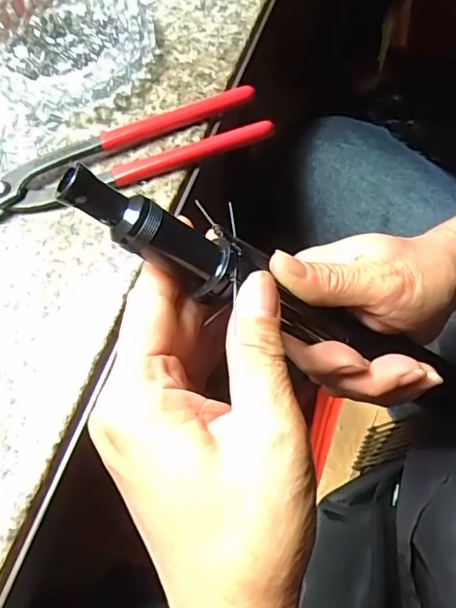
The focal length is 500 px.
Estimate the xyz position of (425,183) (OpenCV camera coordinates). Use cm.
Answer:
(18.0, -11.0, 45.4)

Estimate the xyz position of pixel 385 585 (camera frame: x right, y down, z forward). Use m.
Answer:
(0.114, 0.204, 0.366)

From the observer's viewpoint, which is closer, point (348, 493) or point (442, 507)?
point (442, 507)

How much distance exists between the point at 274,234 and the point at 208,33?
19.6cm

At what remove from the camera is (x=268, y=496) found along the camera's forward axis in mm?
141

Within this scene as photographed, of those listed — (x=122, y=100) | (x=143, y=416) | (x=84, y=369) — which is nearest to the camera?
(x=143, y=416)

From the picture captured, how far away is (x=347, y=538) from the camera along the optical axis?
0.40m

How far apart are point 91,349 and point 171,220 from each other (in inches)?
5.35

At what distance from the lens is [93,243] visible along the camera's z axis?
0.31 meters

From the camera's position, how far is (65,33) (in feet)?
1.21

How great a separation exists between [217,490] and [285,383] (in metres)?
0.04

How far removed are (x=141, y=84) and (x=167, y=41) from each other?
45 millimetres

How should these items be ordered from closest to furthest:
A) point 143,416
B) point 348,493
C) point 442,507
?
1. point 143,416
2. point 442,507
3. point 348,493

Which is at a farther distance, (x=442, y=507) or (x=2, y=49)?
(x=2, y=49)

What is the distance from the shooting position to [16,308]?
292 mm

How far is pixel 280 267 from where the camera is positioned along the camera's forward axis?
20.1cm

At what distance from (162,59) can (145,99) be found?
1.55 inches

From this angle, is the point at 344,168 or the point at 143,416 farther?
the point at 344,168

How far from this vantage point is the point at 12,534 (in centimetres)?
24.6

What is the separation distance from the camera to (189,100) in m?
0.34

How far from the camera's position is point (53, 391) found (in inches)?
10.71

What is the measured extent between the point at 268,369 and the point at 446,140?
1.01 m

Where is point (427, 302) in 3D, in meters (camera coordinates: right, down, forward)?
(0.089, -0.001, 0.222)
